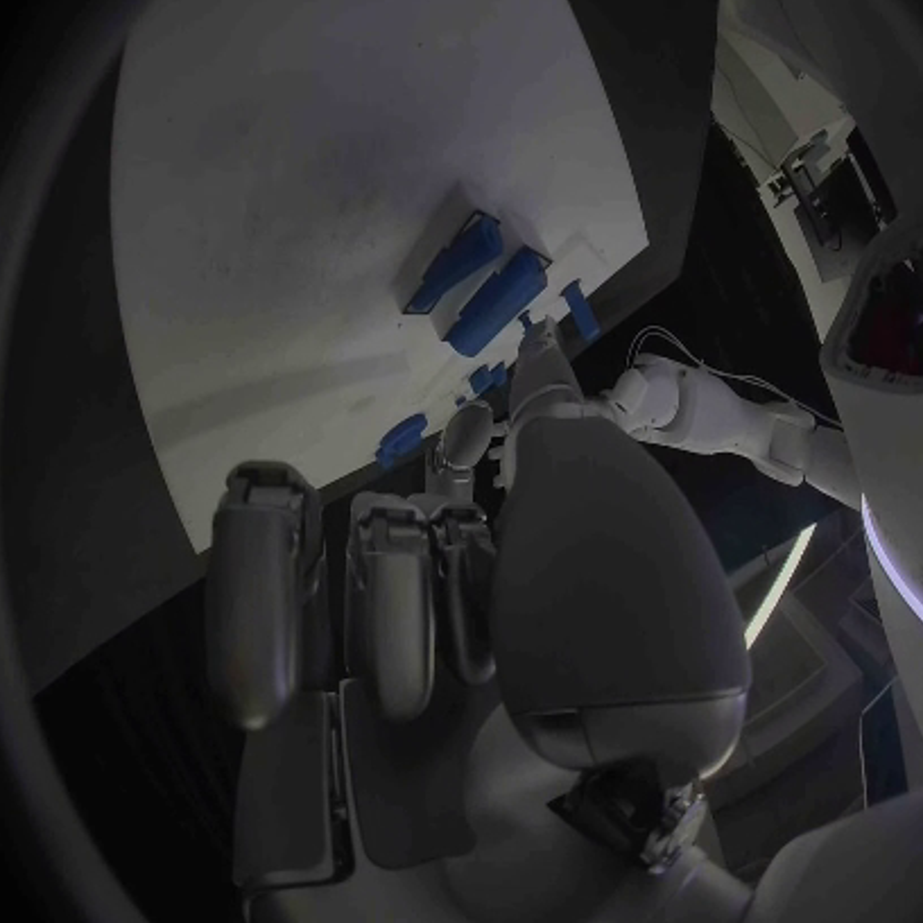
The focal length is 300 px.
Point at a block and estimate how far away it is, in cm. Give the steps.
Pixel: (503, 297)
Edges: (453, 347), (541, 259)
Apparent span = sqrt((541 - 453)^2 + (347 - 259)^2) = 124 px
Actual span ≈ 6.6 cm
Distance from the camera = focal length * actual span / apparent span = 300 * 6.6 / 124 = 16.0 cm
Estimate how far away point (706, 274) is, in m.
1.035
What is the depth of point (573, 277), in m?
0.250
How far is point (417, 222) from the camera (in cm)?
11.4
